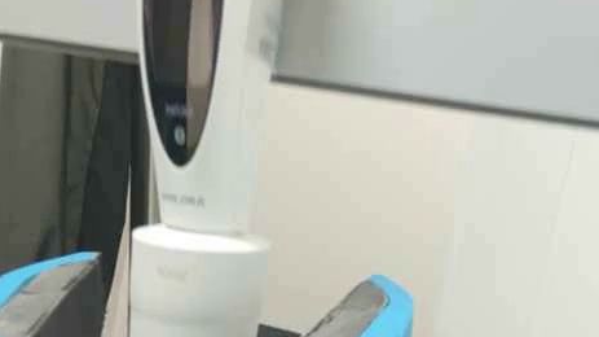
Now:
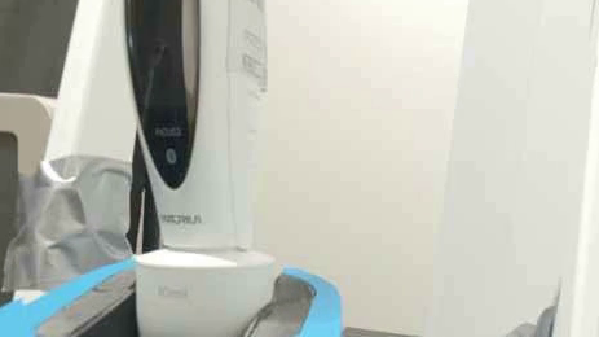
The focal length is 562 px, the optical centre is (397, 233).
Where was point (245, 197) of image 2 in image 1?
moved
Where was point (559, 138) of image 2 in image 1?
[595, 307]
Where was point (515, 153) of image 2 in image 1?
[533, 280]
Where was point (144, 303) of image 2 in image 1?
moved
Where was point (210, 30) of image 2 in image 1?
moved
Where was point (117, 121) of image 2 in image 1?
out of view
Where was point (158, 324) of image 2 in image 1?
moved
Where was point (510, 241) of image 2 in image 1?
out of view
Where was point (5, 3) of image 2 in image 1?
out of view
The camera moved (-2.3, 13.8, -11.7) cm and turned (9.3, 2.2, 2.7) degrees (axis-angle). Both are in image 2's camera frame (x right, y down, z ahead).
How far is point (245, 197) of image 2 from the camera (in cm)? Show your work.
Same point in image 1: it moved, so can't triangulate
Estimated depth: about 11.5 cm
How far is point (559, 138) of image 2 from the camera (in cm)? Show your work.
Same point in image 1: (595, 307)
Lens distortion: small
Corrected for the turn = (595, 307) rotated by (-9.3, -2.2, -2.7) degrees = (583, 392)
Disparity in y = 392 - 138 = 254 px
Pixels from centre = 392 - 233 = 159 px
Depth = (focal length * move down - pixels from centre * move ahead) / disparity = (562 * 13.8 - 159 * (-11.7)) / 254 = (7755.6 - (-1860.3)) / 254 = 9615.9 / 254 = 37.9 cm
